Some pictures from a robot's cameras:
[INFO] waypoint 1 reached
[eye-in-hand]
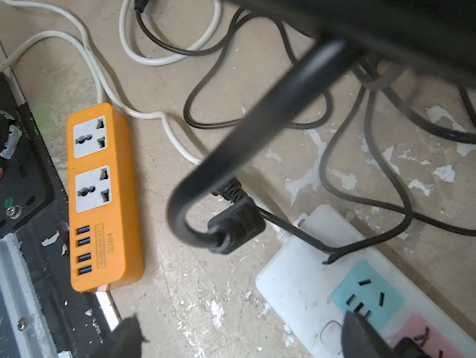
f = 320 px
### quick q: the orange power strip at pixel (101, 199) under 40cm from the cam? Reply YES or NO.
YES

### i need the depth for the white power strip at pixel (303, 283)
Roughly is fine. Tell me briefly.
Around 23cm.

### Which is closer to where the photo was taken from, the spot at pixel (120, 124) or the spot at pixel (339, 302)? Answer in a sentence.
The spot at pixel (339, 302) sits closer.

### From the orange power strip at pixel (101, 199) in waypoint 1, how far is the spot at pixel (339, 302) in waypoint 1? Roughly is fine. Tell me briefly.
21cm or so.

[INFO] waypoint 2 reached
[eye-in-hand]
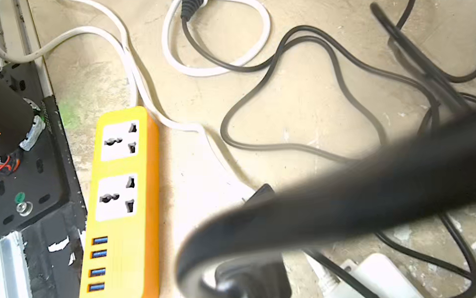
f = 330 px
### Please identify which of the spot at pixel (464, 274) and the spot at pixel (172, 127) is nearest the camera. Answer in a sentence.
The spot at pixel (464, 274) is closest.

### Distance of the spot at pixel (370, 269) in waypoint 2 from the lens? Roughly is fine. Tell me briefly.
Around 22cm.

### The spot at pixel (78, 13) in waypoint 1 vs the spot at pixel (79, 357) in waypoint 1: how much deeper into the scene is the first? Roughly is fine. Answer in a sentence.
The spot at pixel (78, 13) in waypoint 1 sits 11cm further back.

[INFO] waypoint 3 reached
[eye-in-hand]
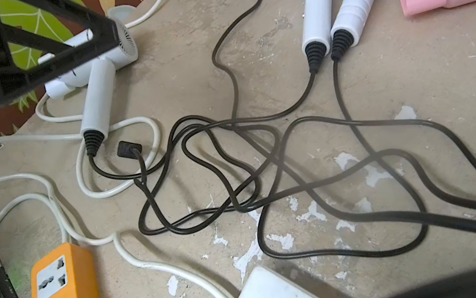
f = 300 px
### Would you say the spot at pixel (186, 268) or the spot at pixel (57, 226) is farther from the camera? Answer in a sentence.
The spot at pixel (57, 226) is the farther one.

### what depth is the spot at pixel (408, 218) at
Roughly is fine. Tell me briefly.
About 23cm.

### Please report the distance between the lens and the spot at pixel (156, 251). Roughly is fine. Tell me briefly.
Approximately 31cm.

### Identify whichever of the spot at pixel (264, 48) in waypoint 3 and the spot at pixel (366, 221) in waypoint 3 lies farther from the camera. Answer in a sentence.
I'd go with the spot at pixel (264, 48) in waypoint 3.

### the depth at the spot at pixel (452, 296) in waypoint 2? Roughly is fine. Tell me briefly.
Roughly 23cm from the viewpoint.

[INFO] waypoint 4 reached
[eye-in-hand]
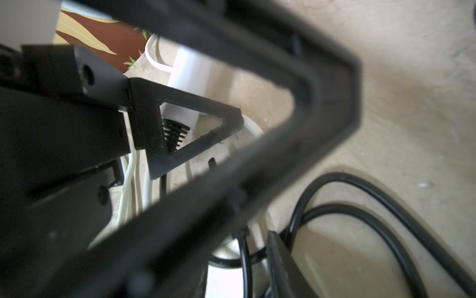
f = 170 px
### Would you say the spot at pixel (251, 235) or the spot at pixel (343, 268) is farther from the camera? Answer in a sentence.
That's the spot at pixel (251, 235).

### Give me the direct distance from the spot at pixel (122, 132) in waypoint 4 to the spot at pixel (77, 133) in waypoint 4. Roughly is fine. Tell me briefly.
Just about 3cm.

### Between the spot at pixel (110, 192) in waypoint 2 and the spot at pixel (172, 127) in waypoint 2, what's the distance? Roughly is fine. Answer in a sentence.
I'd say 8cm.

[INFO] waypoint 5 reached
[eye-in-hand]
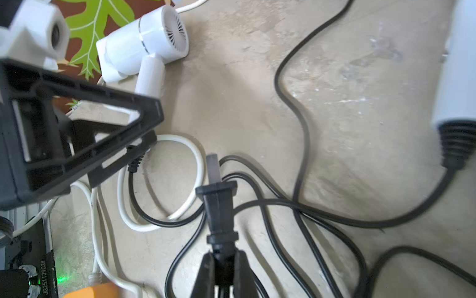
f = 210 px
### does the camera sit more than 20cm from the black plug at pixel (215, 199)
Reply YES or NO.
NO

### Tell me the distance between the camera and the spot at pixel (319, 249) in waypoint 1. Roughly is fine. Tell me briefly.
Roughly 23cm from the viewpoint.

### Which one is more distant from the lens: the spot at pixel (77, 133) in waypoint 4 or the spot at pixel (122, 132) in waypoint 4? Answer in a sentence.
I think the spot at pixel (122, 132) in waypoint 4.

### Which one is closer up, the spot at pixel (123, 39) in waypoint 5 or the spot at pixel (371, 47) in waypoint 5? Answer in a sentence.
The spot at pixel (371, 47) in waypoint 5 is closest.

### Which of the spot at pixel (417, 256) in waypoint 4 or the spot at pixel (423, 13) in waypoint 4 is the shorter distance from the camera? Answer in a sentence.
Pretty sure it's the spot at pixel (417, 256) in waypoint 4.

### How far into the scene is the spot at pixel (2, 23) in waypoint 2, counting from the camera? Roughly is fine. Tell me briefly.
Somewhere near 45cm.

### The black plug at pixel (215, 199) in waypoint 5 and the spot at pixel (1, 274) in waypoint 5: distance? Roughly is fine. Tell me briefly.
Approximately 33cm.

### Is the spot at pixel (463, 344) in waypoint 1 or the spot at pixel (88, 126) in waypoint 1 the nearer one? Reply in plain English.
The spot at pixel (463, 344) in waypoint 1, by the look of it.

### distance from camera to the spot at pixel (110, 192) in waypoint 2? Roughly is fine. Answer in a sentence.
That's 27cm.

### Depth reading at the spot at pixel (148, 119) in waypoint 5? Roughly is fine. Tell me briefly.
Close to 13cm.

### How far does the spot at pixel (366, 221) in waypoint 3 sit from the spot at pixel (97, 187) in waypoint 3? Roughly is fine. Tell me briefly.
Estimated: 33cm.

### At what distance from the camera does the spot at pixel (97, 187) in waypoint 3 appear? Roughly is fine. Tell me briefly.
40cm or so.

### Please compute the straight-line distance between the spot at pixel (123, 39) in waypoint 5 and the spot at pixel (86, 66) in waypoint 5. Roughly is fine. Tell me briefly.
Roughly 19cm in a straight line.

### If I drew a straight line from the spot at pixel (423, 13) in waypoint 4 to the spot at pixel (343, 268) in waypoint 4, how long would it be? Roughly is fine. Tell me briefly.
Estimated: 15cm.

